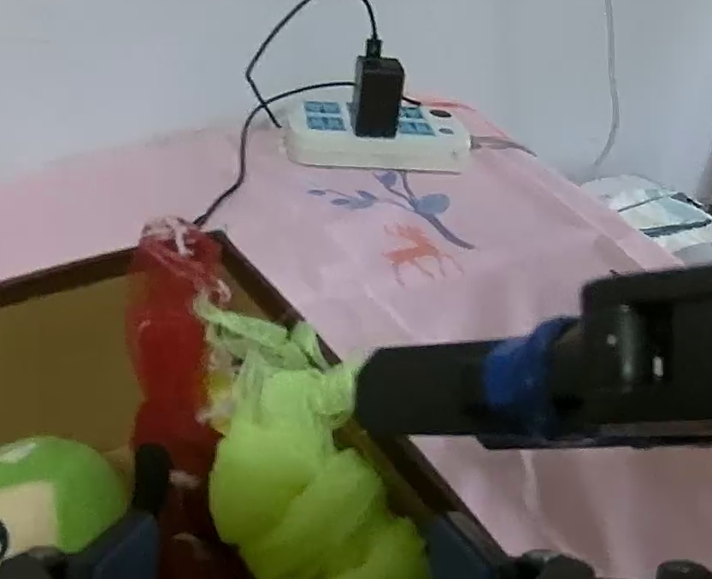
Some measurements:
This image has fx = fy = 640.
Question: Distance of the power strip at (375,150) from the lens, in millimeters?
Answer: about 562 mm

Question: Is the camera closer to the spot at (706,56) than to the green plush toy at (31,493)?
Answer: no

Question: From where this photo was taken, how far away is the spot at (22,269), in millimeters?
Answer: about 395 mm

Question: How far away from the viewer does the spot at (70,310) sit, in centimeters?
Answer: about 23.4 cm

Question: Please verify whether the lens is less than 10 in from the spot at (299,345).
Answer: yes

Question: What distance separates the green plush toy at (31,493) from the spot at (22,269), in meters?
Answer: about 0.274 m

